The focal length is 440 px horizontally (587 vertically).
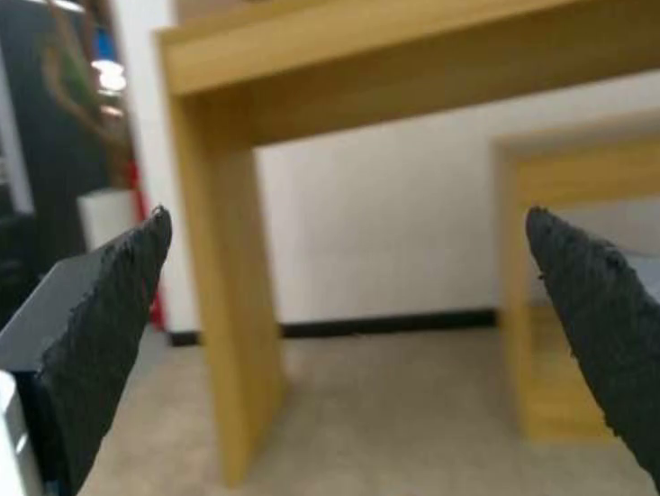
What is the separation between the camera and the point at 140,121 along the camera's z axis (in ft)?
5.06

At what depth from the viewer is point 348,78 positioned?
1085 mm

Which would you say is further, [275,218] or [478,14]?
[275,218]

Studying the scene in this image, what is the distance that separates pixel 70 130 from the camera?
2523 mm

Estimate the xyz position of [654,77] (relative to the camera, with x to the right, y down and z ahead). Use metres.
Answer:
(0.897, -0.356, 1.204)

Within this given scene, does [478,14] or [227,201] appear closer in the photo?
[478,14]

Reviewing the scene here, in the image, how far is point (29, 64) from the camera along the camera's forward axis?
2267 millimetres

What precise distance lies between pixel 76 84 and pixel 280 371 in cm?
146.8

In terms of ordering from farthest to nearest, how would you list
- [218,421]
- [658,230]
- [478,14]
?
[658,230]
[218,421]
[478,14]

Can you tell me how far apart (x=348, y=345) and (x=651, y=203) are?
3.106 ft

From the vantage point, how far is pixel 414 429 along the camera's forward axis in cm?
105.4

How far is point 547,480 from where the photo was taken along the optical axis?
0.86m

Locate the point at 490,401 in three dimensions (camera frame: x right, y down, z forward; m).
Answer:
(0.397, 0.284, 1.094)

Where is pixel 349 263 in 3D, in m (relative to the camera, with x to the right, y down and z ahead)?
(0.068, 0.039, 1.505)

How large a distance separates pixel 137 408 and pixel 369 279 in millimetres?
817

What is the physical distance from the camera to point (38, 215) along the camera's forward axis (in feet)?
7.48

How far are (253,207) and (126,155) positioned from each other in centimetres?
108.1

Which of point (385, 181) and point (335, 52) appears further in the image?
point (385, 181)

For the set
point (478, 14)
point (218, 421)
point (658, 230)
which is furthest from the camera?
point (658, 230)

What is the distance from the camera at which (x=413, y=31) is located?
0.74 metres

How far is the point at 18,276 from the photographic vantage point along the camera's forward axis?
81.12 inches

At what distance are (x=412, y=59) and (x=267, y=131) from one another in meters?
0.41

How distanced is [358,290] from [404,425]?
0.49m
